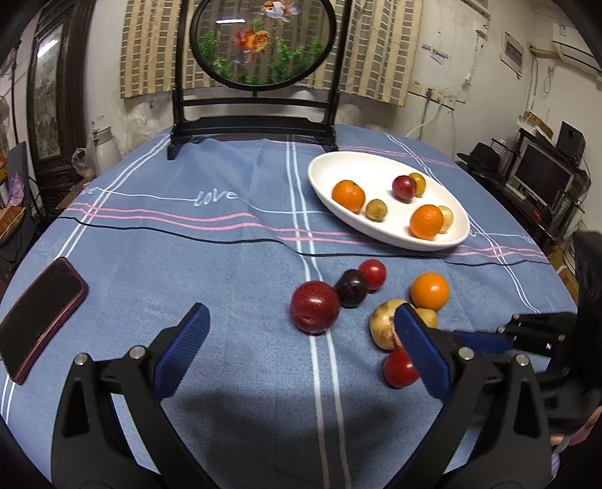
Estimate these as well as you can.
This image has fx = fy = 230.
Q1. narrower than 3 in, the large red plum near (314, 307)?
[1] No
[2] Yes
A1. [2] Yes

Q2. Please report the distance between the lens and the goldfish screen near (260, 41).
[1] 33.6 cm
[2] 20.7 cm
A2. [1] 33.6 cm

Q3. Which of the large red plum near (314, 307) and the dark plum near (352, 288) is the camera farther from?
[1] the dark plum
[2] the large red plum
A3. [1] the dark plum

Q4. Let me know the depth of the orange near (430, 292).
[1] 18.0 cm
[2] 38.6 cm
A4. [1] 18.0 cm

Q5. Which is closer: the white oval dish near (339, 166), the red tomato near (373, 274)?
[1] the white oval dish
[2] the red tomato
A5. [2] the red tomato

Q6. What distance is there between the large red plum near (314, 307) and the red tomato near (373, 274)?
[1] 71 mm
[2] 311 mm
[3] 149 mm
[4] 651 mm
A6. [1] 71 mm

